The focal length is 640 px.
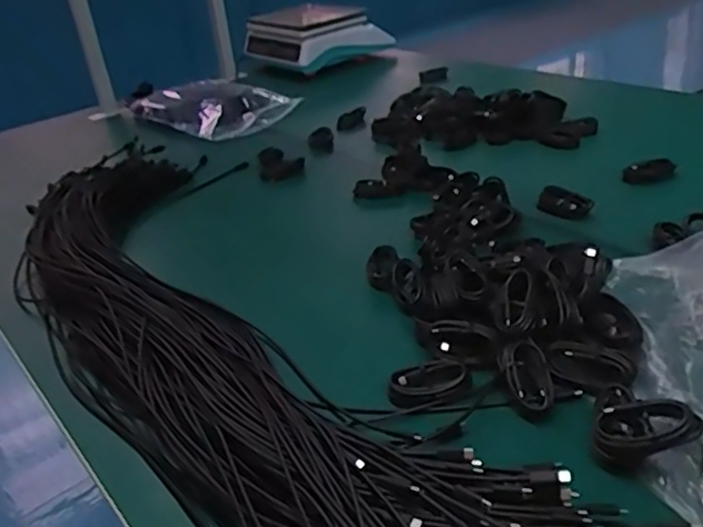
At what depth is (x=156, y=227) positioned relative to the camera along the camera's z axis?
36.83 inches

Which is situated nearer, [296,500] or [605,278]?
[296,500]

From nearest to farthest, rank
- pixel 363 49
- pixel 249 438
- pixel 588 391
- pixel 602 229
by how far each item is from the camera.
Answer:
pixel 249 438, pixel 588 391, pixel 602 229, pixel 363 49

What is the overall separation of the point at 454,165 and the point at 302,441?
0.63m

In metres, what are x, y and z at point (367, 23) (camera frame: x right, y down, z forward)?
(0.038, -0.569, 1.521)

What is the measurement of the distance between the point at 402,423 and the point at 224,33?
1.21 metres

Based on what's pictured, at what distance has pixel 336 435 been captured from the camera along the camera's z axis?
19.48 inches

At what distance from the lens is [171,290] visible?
2.572 ft

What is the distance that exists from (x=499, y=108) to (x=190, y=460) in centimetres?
82.7

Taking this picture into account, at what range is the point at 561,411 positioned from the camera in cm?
55.4

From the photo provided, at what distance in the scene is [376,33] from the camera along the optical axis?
5.120 feet

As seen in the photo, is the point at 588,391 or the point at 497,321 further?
the point at 497,321

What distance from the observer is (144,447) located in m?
0.54

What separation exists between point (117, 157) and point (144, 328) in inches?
20.50

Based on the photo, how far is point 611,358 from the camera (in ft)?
1.84

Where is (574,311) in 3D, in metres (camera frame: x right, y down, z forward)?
(0.214, 0.046, 0.614)

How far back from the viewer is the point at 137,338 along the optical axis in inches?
23.78

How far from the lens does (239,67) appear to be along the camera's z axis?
4.996ft

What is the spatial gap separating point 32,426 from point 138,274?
2043 millimetres

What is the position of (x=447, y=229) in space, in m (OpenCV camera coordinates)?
(0.112, -0.040, 0.747)

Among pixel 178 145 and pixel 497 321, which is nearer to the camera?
pixel 497 321

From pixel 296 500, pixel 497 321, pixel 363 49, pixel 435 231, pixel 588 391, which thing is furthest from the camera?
pixel 363 49

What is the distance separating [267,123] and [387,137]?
25.7 cm
